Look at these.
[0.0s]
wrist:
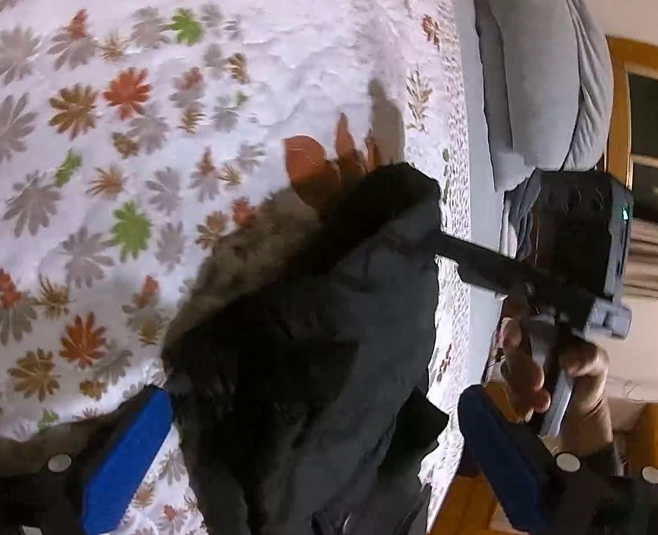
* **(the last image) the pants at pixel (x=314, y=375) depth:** 10 cm
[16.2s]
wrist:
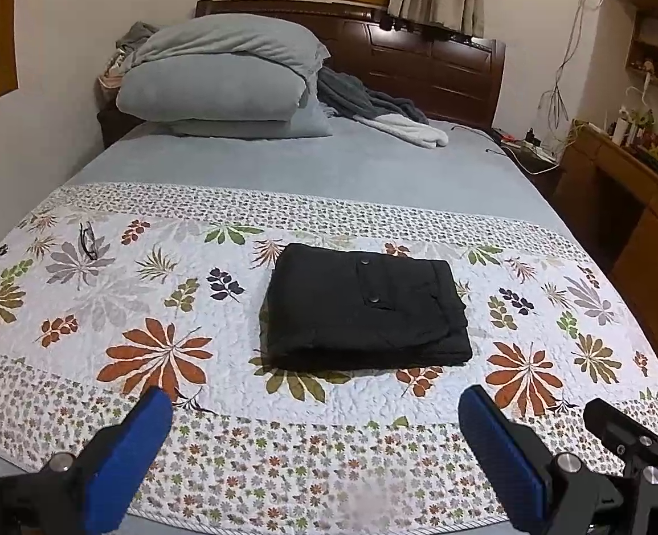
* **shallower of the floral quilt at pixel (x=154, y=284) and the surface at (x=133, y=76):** the floral quilt at pixel (x=154, y=284)
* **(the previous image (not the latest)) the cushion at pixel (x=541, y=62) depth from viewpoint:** 73 cm
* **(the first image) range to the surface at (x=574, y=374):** 20 cm
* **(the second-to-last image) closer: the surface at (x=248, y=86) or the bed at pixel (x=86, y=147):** the bed at pixel (x=86, y=147)
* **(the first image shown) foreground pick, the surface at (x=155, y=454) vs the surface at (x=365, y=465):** the surface at (x=155, y=454)
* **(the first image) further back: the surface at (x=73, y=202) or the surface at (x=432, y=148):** the surface at (x=432, y=148)
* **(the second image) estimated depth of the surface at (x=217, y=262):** 69 cm
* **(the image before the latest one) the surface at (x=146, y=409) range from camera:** 8 cm
